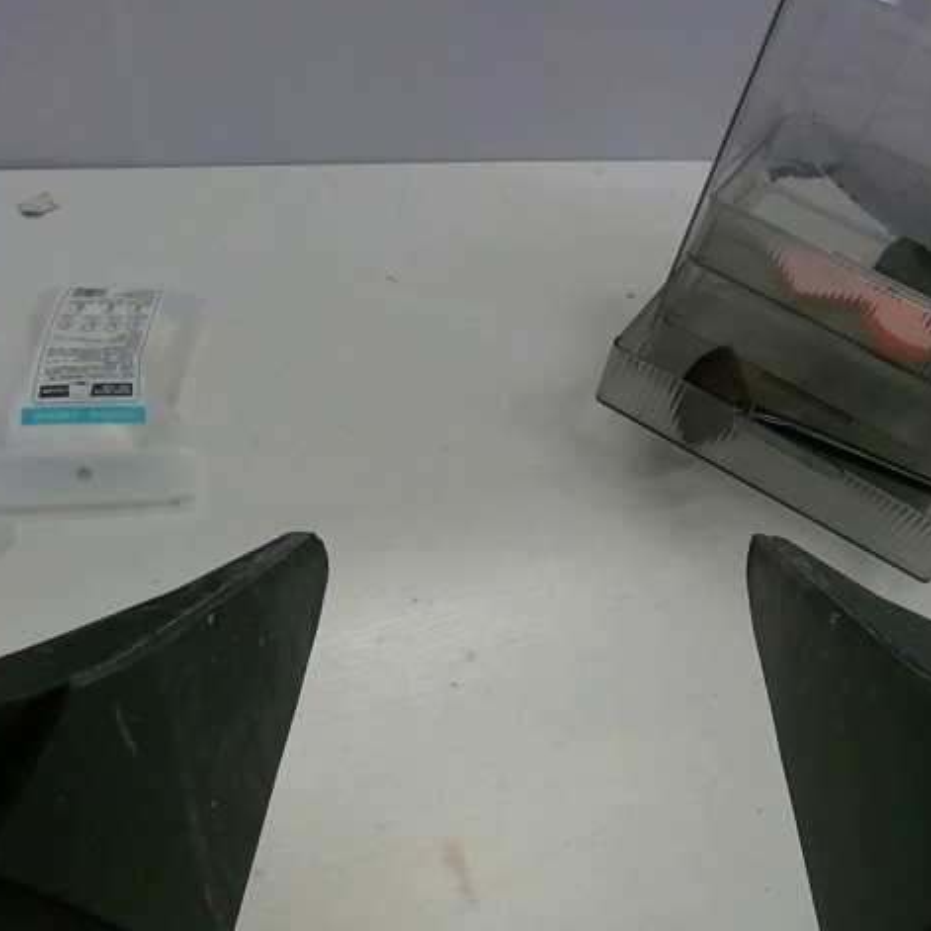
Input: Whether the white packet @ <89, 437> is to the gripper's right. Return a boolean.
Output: False
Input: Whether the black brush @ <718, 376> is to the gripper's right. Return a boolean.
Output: True
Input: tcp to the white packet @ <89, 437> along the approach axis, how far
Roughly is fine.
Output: 20 cm in the pointing direction.
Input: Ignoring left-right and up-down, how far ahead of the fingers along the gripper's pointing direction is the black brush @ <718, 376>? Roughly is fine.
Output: It's 29 cm.
